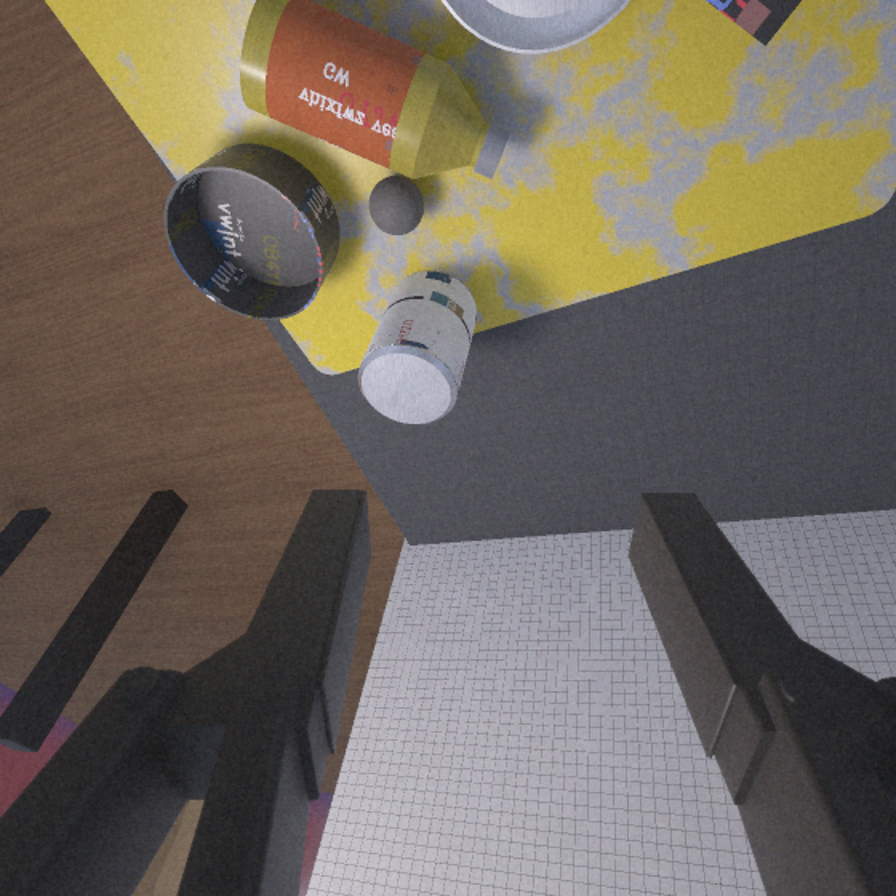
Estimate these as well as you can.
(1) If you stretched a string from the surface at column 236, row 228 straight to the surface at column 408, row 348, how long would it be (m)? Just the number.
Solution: 0.195
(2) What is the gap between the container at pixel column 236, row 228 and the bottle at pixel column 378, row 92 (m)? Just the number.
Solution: 0.037
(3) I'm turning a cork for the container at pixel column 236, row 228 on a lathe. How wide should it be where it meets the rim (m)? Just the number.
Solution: 0.116
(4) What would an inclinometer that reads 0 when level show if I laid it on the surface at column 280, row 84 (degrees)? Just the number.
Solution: 2
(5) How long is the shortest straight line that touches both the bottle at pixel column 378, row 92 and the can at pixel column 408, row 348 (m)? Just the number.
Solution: 0.085
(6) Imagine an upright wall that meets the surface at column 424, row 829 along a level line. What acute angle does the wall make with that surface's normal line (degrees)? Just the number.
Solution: 90
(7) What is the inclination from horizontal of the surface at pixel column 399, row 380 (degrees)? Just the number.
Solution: 0
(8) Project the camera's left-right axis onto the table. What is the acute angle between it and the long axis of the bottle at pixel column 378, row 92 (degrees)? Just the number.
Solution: 19
